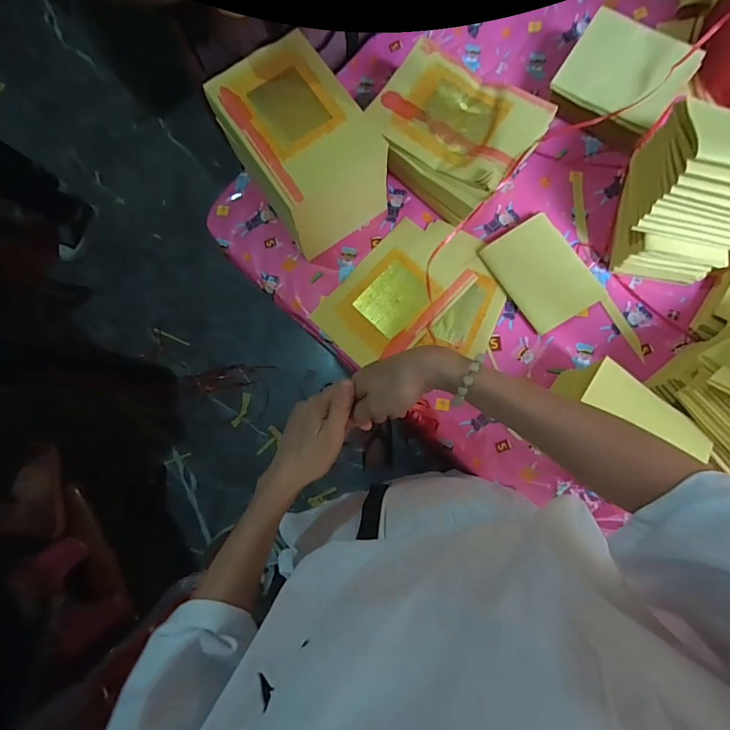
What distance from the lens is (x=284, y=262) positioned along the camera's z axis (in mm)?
697

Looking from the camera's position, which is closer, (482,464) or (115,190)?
(482,464)

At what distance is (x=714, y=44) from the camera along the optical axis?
628 millimetres

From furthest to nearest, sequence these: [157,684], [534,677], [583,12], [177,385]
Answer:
[177,385]
[583,12]
[157,684]
[534,677]

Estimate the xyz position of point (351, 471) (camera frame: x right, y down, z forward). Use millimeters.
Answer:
(-44, 338, 1324)

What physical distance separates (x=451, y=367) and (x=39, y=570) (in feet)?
3.240

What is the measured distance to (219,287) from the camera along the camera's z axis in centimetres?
151.7

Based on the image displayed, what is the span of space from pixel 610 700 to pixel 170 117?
74.49 inches

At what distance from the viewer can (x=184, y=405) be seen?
1.426 metres

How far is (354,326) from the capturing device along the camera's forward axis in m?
0.667

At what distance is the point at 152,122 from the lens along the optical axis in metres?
1.509

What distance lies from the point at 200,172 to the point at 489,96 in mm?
1291

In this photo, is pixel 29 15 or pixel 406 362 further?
pixel 29 15

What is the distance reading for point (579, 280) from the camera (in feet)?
2.085

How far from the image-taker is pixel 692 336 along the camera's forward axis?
605 mm

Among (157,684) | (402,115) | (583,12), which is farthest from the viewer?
(583,12)

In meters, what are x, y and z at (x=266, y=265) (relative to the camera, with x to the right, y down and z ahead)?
(-0.164, -0.166, 0.695)

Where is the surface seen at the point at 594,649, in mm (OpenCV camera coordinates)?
(108, 134, 197)

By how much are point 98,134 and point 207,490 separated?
1344 millimetres

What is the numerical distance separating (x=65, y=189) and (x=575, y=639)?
1.874 meters

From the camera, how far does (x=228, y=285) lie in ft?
4.969

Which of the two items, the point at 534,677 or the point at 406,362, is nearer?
the point at 534,677

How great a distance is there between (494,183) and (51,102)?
5.842ft
